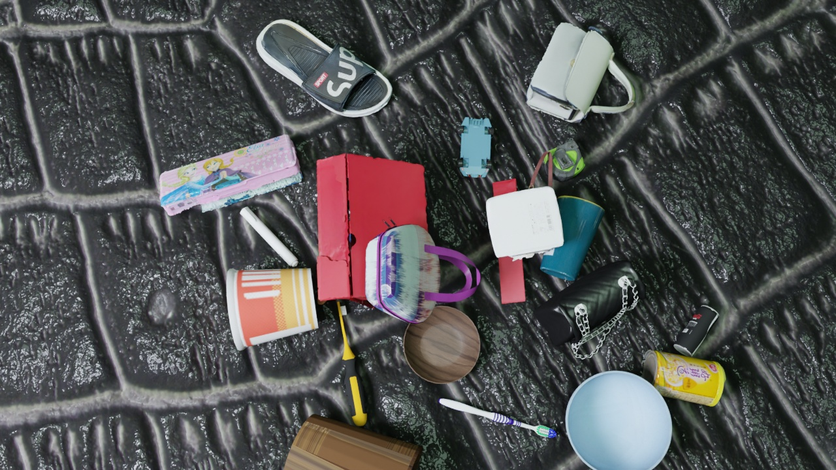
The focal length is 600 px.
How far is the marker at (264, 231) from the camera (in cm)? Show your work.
Edges: (241, 209), (288, 260)
Actual span across the line of sight ≈ 11.4 cm
Span in the image = √((288 − 241)² + (260 − 209)²) = 69 px
Distance = focal length × actual span ÷ span in the image = 600 × 11.4 ÷ 69 = 99.1 cm
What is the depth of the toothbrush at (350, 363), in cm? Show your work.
Edges: (337, 301), (362, 426)
Actual span across the line of sight ≈ 20.0 cm
Span in the image = √((362 − 337)² + (426 − 301)²) = 127 px
Distance = focal length × actual span ÷ span in the image = 600 × 20.0 ÷ 127 = 94.5 cm
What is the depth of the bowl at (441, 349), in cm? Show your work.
Edges: (441, 305), (441, 384)
Actual span across the line of sight ≈ 12.3 cm
Span in the image = 384 − 305 = 79 px
Distance = focal length × actual span ÷ span in the image = 600 × 12.3 ÷ 79 = 93.4 cm
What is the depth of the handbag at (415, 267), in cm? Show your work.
Edges: (364, 273), (480, 274)
Actual span across the line of sight ≈ 16.4 cm
Span in the image = √((480 − 364)² + (274 − 273)²) = 116 px
Distance = focal length × actual span ÷ span in the image = 600 × 16.4 ÷ 116 = 84.8 cm
